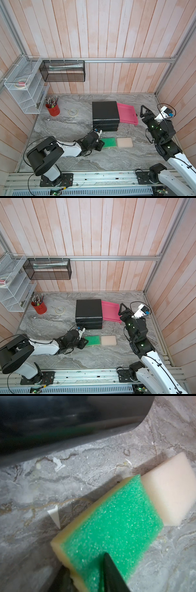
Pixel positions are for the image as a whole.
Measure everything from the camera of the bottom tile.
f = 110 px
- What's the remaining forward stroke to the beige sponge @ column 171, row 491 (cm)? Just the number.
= 6.9
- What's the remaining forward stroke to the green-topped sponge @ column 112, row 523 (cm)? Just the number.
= 1.5
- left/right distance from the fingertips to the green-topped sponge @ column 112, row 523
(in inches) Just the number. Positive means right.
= 0.9
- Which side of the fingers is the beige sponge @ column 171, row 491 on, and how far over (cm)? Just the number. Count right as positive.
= 11.0
